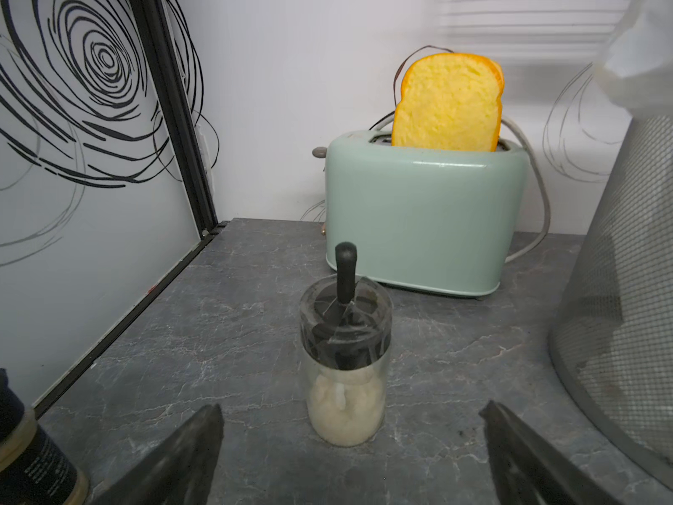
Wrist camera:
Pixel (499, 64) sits 0.42 metres from the camera.
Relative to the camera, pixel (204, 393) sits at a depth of 0.26 metres.
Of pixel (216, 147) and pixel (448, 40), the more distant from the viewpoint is pixel (216, 147).
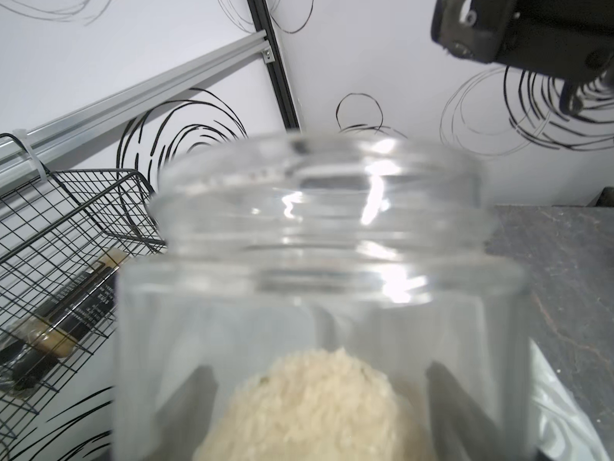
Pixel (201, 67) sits 0.45 metres from the camera.
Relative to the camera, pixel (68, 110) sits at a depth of 0.33 metres.
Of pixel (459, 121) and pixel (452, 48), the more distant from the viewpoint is pixel (459, 121).
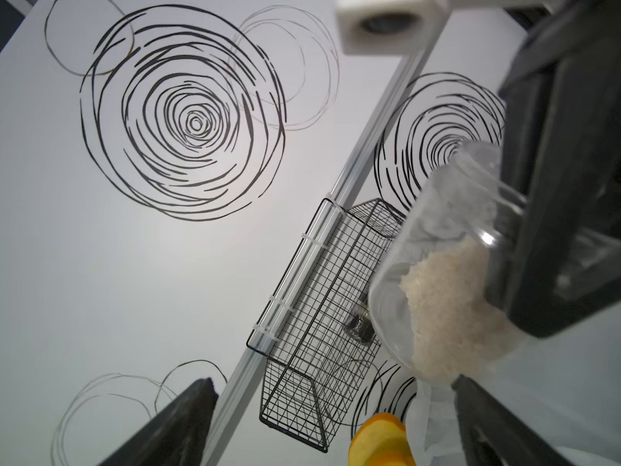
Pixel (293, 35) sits 0.46 metres from the camera.
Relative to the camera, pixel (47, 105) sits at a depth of 0.42 metres.
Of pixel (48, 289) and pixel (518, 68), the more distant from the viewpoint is pixel (48, 289).
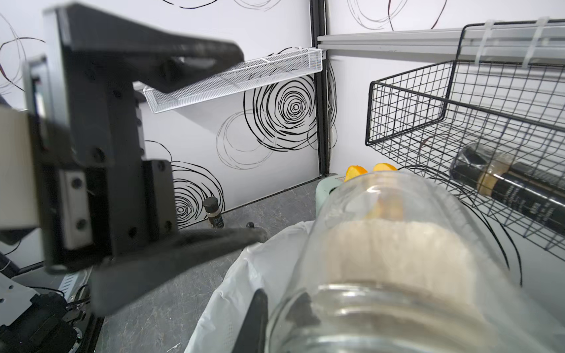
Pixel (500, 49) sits 0.28 metres from the camera.
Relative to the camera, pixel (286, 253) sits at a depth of 0.24 metres.
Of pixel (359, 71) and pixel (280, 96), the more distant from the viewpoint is pixel (280, 96).
